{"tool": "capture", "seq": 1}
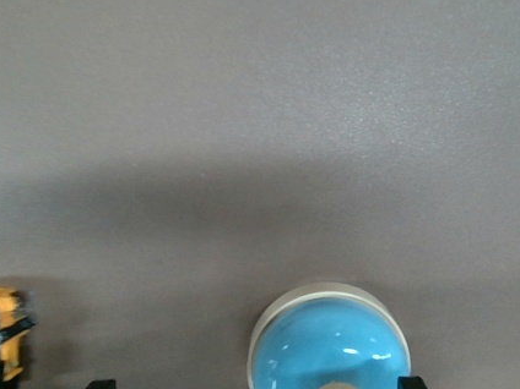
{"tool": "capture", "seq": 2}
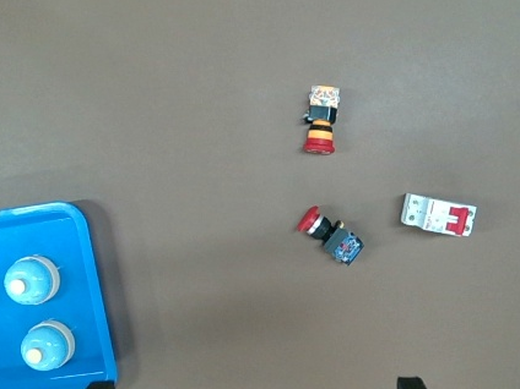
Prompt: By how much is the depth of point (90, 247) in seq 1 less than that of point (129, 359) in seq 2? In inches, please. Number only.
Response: 17.6

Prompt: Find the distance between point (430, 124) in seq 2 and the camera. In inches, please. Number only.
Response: 22.4

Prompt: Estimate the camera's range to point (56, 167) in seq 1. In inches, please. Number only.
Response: 7.6

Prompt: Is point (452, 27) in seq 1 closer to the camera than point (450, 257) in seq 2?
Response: Yep.

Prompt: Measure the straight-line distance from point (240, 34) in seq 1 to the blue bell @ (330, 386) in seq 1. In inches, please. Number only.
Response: 5.2

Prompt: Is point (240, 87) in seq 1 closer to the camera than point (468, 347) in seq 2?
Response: Yep.

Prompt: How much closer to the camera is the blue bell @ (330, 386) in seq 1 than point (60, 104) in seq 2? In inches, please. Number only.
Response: 18.6

